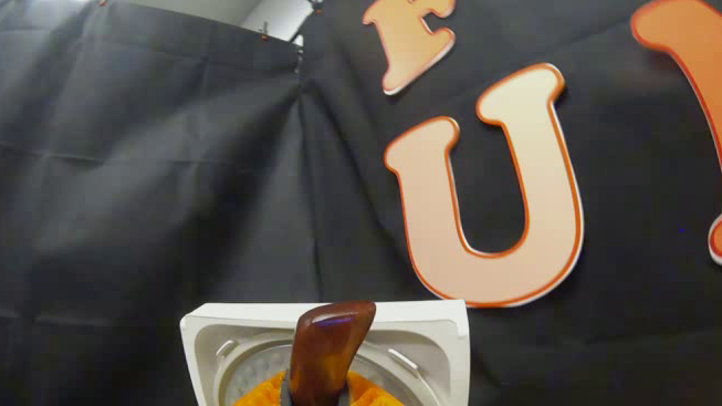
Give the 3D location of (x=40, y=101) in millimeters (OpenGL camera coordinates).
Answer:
(-786, 306, -578)

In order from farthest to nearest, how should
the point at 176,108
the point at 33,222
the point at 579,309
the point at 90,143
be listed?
the point at 176,108 → the point at 90,143 → the point at 33,222 → the point at 579,309

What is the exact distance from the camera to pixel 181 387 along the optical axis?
2.091ft

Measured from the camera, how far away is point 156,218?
713 millimetres

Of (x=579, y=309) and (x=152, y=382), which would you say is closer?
(x=579, y=309)

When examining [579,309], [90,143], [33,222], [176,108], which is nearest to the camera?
[579,309]

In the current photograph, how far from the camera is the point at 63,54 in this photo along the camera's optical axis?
2.080 feet

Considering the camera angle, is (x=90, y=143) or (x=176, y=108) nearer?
(x=90, y=143)

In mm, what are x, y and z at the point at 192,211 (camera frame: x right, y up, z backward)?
(-392, -22, -762)

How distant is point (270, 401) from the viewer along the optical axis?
0.340ft

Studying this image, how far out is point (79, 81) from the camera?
2.171 ft

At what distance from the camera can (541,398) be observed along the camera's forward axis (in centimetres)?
25.5

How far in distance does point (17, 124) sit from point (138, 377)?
2.485 ft

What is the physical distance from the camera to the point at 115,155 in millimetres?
694

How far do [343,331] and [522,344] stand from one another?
25.7cm

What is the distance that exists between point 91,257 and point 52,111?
440 mm

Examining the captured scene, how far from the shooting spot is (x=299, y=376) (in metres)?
0.105

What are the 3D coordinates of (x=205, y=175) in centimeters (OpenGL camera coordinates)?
(-37.4, 7.8, -79.2)

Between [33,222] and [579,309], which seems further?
[33,222]

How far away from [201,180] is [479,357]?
73.0cm

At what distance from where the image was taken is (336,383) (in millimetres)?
107

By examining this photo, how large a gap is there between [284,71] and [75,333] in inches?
38.43

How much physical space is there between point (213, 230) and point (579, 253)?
0.750 m
